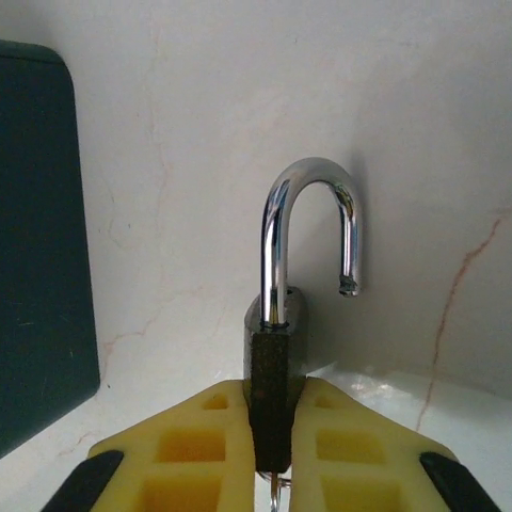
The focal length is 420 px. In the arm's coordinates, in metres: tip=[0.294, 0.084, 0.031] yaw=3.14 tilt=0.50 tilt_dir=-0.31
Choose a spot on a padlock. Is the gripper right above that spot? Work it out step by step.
Padlock: pixel (273, 346)
Going straight down, the gripper lands at: (304, 365)
Offset right in the image ≈ 0.005 m (measured in the arm's xy plane; from this camera angle, the point appears left of the landing spot)
Offset up in the image ≈ 0.022 m
Image right, in the arm's axes = (cos(yaw), sin(yaw)) = (cos(3.14), sin(3.14)) = (-1.000, 0.002)
Image up, in the arm's axes = (-sin(yaw), cos(yaw)) = (-0.002, -1.000)
Move = offset right × image right + offset up × image up = 0.005 × (-1.000, 0.002) + 0.022 × (-0.002, -1.000) = (-0.005, -0.022) m
Goal = tip + move = (0.294, 0.084) + (-0.005, -0.022) = (0.289, 0.062) m
Distance to move = √((-0.005)² + (-0.022)²) = 0.023 m
Lined up (within 0.02 m)? 0.023 ≥ 0.02, so no
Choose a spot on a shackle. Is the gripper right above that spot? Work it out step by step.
Shackle: pixel (313, 177)
Going straight down, the gripper lands at: (304, 365)
Offset right in the image ≈ 0.006 m
Offset up in the image ≈ 0.051 m
Image right, in the arm's axes = (cos(yaw), sin(yaw)) = (cos(3.14), sin(3.14)) = (-1.000, 0.002)
Image up, in the arm's axes = (-sin(yaw), cos(yaw)) = (-0.002, -1.000)
Move = offset right × image right + offset up × image up = 0.006 × (-1.000, 0.002) + 0.051 × (-0.002, -1.000) = (-0.006, -0.051) m
Goal = tip + move = (0.294, 0.084) + (-0.006, -0.051) = (0.288, 0.033) m
Distance to move = √((-0.006)² + (-0.051)²) = 0.051 m
Lined up (within 0.02 m)? 0.051 ≥ 0.02, so no
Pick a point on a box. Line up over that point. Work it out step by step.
Box: pixel (1, 268)
Going straight down, the gripper lands at: (304, 365)
Offset right in the image ≈ -0.075 m
Offset up in the image ≈ 0.024 m
Image right, in the arm's axes = (cos(yaw), sin(yaw)) = (cos(3.14), sin(3.14)) = (-1.000, 0.002)
Image up, in the arm's axes = (-sin(yaw), cos(yaw)) = (-0.002, -1.000)
Move = offset right × image right + offset up × image up = -0.075 × (-1.000, 0.002) + 0.024 × (-0.002, -1.000) = (0.075, -0.024) m
Goal = tip + move = (0.294, 0.084) + (0.075, -0.024) = (0.369, 0.060) m
Distance to move = √(0.075² + (-0.024)²) = 0.079 m
Already lined up (within 0.02 m)? 0.079 ≥ 0.02, so no
